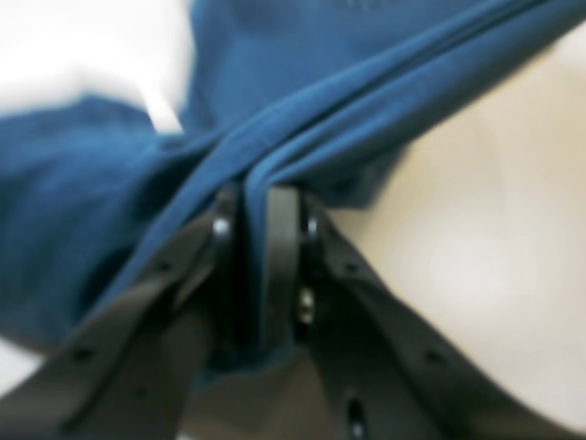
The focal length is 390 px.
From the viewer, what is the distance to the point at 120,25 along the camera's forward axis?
269 millimetres

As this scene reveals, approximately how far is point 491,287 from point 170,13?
29.2 centimetres

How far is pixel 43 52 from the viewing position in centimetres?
25.5

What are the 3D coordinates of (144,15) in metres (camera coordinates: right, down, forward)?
(-0.105, -0.144, 0.272)

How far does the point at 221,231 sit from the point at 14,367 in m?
0.19

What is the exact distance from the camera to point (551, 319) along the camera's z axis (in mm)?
282

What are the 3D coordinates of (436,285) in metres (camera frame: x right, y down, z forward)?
(0.094, 0.044, 0.271)

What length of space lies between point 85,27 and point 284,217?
0.843 feet

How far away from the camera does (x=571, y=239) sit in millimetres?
307

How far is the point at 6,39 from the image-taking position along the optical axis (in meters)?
0.25

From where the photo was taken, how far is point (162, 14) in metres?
0.27

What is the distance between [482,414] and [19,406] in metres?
0.06

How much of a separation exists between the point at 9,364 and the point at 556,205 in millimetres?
383

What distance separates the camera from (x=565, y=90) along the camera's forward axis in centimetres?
34.8

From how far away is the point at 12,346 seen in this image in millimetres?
207

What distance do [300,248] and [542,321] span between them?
0.836ft

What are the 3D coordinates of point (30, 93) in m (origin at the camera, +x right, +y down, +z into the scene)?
(-0.168, -0.081, 0.240)

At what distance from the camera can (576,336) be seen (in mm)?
281
